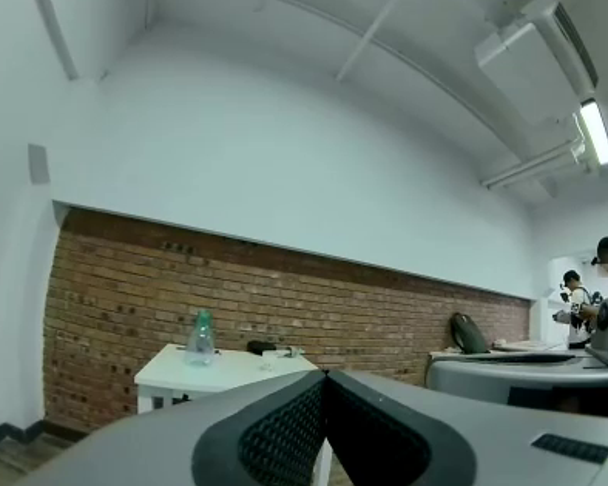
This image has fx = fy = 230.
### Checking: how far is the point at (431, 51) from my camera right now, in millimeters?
1611 mm.

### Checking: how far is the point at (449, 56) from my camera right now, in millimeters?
1593 mm.

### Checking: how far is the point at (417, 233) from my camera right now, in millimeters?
1856 mm.

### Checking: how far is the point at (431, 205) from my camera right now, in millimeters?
2004 mm.

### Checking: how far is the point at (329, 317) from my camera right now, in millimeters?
1579 mm.

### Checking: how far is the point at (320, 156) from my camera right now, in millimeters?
1665 mm.

